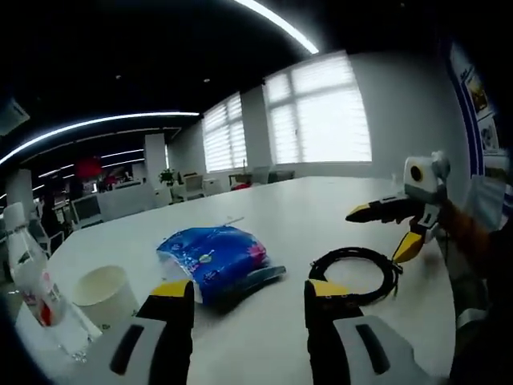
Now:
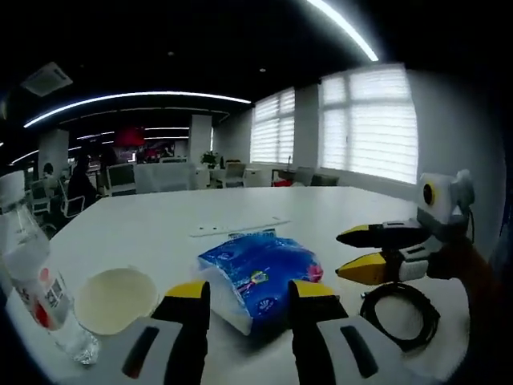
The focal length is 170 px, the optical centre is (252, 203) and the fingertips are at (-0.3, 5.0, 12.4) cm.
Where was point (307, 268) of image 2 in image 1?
[249, 247]
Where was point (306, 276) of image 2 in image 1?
[248, 254]
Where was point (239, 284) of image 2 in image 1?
[189, 266]
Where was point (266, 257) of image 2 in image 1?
[210, 243]
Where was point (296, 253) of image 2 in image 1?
[235, 236]
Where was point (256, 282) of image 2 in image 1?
[203, 263]
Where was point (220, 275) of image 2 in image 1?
[174, 260]
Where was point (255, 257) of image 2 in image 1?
[201, 244]
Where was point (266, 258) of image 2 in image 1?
[210, 244]
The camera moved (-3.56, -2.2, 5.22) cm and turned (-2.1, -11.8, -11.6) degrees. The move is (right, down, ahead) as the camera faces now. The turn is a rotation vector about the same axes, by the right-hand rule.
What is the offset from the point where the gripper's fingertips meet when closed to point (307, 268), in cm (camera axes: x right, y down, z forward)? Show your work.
Same point in image 1: (249, 247)
Lens distortion: too large to triangulate
Depth by eye: about 19.2 cm
Right of the camera: about 6.7 cm
Down from the camera: about 8.0 cm
From the fingertips = (right, down, depth) - fingertips = (6.7, 8.0, 19.2) - (-0.3, 5.0, 12.4) = (7.0, 3.0, 6.8) cm
If I closed now, would that point be between the fingertips? no
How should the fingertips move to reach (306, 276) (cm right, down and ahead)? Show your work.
Same point in image 1: (248, 254)
Lens distortion: too large to triangulate
Depth by eye: about 18.1 cm
Right of the camera: about 6.3 cm
Down from the camera: about 8.6 cm
From the fingertips = (right, down, depth) - fingertips = (6.3, 8.6, 18.1) - (-0.3, 5.0, 12.4) = (6.6, 3.6, 5.7) cm
If I closed now, would that point be between the fingertips? no
